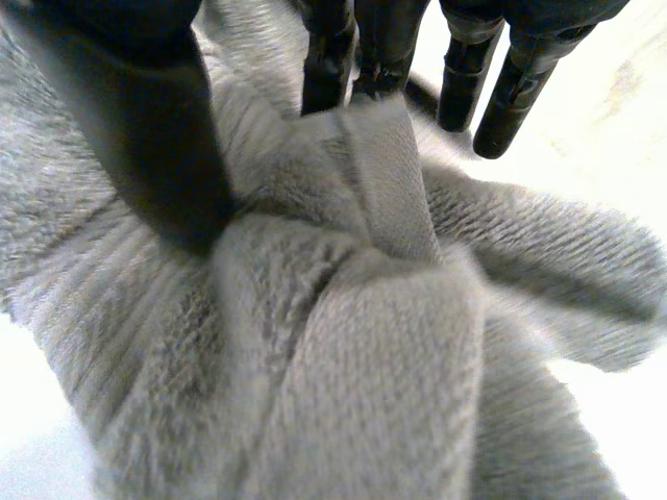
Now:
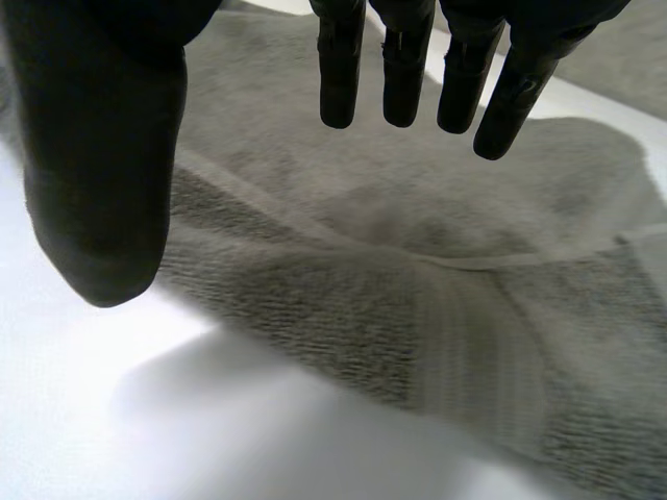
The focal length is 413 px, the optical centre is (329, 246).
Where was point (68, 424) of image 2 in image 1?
out of view
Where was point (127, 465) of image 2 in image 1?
out of view
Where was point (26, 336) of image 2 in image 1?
out of view
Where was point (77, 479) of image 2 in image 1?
out of view
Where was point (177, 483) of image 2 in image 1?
out of view
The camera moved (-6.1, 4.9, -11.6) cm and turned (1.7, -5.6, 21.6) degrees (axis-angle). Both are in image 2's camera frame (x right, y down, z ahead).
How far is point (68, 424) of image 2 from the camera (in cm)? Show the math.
Match in image 1: out of view, so can't triangulate
Estimated depth ≈ 21.5 cm
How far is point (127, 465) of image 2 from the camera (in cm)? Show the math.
Match in image 1: out of view, so can't triangulate
Estimated depth ≈ 20.8 cm
